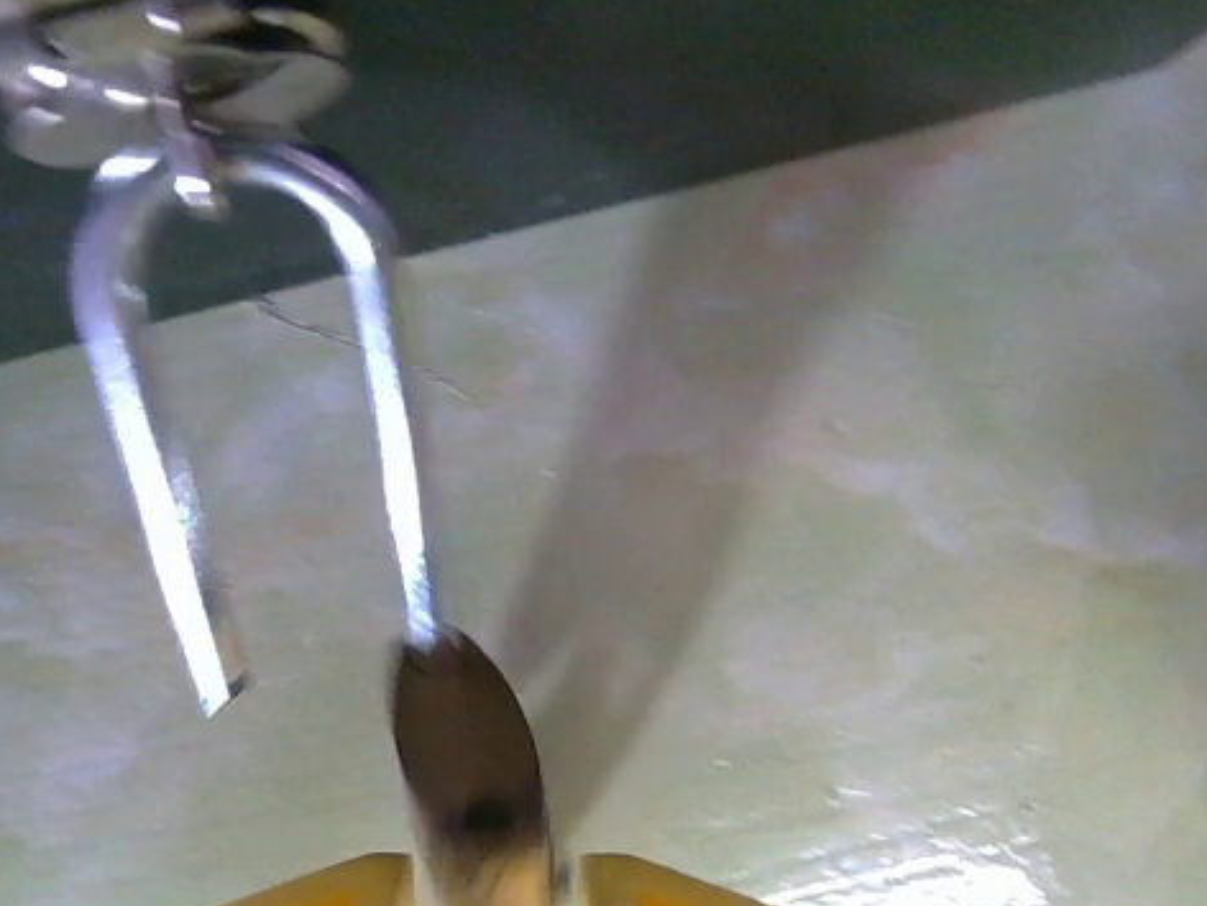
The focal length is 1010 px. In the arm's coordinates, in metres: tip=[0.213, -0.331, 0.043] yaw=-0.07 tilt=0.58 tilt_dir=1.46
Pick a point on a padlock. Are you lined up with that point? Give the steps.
Padlock: pixel (474, 786)
Spot straight below the gripper: (493, 831)
Offset right in the picture ~ -0.002 m
Offset up in the picture ~ 0.005 m
Picture right, in the arm's axes = (cos(yaw), sin(yaw)) = (cos(-0.07), sin(-0.07)) = (0.998, -0.070)
Picture up, in the arm's axes = (-sin(yaw), cos(yaw)) = (0.070, 0.998)
Move = offset right * picture right + offset up * picture up = -0.002 * (0.998, -0.070) + 0.005 * (0.070, 0.998) = (-0.002, 0.005) m
Target = tip + move = (0.213, -0.331) + (-0.002, 0.005) = (0.211, -0.326) m
Length of the move = sqrt((-0.002)**2 + 0.005**2) = 0.005 m
Lined up (within 0.02 m)? 0.005 < 0.02, so yes
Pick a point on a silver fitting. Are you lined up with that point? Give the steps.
Silver fitting: pixel (152, 44)
Spot straight below the gripper: (493, 831)
Offset right in the picture ~ -0.022 m
Offset up in the picture ~ 0.058 m
Picture right, in the arm's axes = (cos(yaw), sin(yaw)) = (cos(-0.07), sin(-0.07)) = (0.998, -0.070)
Picture up, in the arm's axes = (-sin(yaw), cos(yaw)) = (0.070, 0.998)
Move = offset right * picture right + offset up * picture up = -0.022 * (0.998, -0.070) + 0.058 * (0.070, 0.998) = (-0.018, 0.059) m
Target = tip + move = (0.213, -0.331) + (-0.018, 0.059) = (0.195, -0.272) m
Length of the move = sqrt((-0.018)**2 + 0.059**2) = 0.062 m
Lined up (within 0.02 m)? 0.062 >= 0.02, so no
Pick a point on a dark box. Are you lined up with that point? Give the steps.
Dark box: pixel (740, 44)
Spot straight below the gripper: (493, 831)
Offset right in the picture ~ 0.022 m
Offset up in the picture ~ 0.075 m
Picture right, in the arm's axes = (cos(yaw), sin(yaw)) = (cos(-0.07), sin(-0.07)) = (0.998, -0.070)
Picture up, in the arm's axes = (-sin(yaw), cos(yaw)) = (0.070, 0.998)
Move = offset right * picture right + offset up * picture up = 0.022 * (0.998, -0.070) + 0.075 * (0.070, 0.998) = (0.027, 0.073) m
Target = tip + move = (0.213, -0.331) + (0.027, 0.073) = (0.240, -0.258) m
Length of the move = sqrt(0.027**2 + 0.073**2) = 0.078 m
Lined up (within 0.02 m)? 0.078 >= 0.02, so no
